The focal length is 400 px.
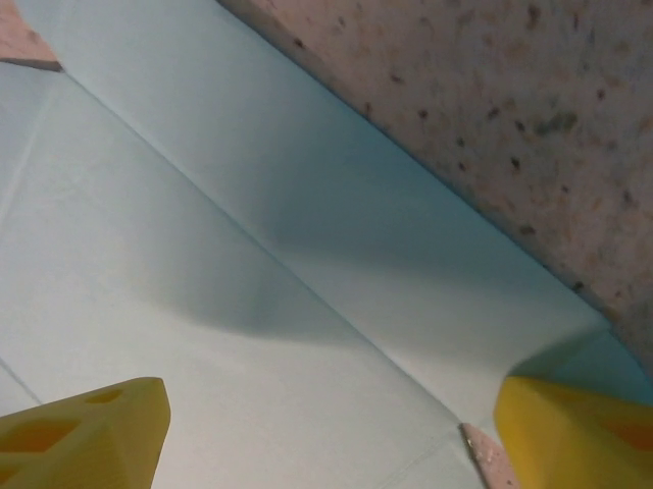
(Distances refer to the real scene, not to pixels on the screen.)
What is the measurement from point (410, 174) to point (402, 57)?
0.025 m

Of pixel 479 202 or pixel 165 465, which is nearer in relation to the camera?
pixel 479 202

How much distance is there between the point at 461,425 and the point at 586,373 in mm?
31

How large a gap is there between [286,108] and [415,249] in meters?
0.045

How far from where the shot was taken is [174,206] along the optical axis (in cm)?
11.2

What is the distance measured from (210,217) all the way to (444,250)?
2.42 inches

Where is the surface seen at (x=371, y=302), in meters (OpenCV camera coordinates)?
(0.011, 0.013, 0.098)

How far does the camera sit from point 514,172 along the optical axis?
82mm

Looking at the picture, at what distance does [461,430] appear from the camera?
9.8 centimetres

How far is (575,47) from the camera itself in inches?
2.90

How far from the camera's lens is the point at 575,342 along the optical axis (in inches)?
3.34

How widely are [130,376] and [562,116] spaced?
0.143 metres

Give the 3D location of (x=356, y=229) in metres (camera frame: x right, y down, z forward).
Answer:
(0.007, -0.005, 0.096)

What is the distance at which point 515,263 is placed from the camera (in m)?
0.085

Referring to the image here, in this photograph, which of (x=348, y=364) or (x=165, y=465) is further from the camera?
(x=165, y=465)

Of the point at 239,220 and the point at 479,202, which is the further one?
the point at 239,220

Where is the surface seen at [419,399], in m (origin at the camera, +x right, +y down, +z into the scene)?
(0.023, 0.038, 0.100)

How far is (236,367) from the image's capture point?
0.383ft

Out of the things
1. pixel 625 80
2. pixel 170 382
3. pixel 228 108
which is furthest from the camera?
pixel 170 382

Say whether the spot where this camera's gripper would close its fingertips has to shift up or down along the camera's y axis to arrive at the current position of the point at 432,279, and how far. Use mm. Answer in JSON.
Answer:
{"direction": "up", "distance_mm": 27}

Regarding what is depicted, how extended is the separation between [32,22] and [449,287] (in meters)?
0.137

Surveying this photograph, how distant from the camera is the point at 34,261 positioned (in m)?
0.136

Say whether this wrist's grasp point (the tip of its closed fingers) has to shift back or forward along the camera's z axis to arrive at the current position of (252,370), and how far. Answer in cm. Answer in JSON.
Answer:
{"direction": "forward", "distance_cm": 2.2}

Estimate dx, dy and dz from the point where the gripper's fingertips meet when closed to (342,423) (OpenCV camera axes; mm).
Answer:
(3, 13, 16)

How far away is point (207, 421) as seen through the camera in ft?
0.412

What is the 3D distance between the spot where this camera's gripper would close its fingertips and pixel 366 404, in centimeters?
1.6

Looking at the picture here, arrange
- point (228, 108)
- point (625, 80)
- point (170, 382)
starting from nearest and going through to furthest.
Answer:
point (625, 80)
point (228, 108)
point (170, 382)
